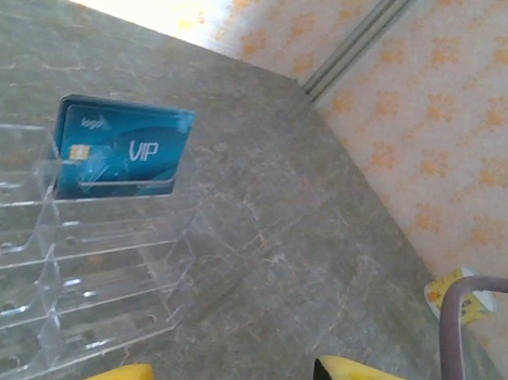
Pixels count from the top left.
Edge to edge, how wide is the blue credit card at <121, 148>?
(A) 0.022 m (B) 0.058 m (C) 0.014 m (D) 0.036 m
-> (B) 0.058 m
